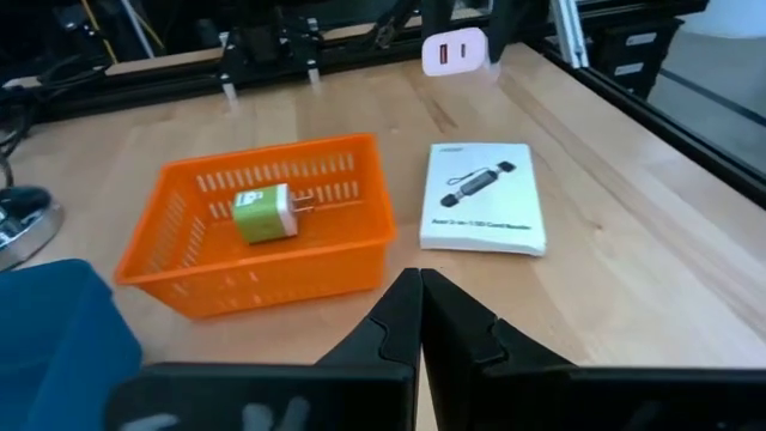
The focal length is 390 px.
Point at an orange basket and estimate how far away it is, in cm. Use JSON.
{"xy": [211, 274], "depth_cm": 20.7}
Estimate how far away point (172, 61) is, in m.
0.583
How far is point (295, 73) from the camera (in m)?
0.496
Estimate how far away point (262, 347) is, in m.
0.230
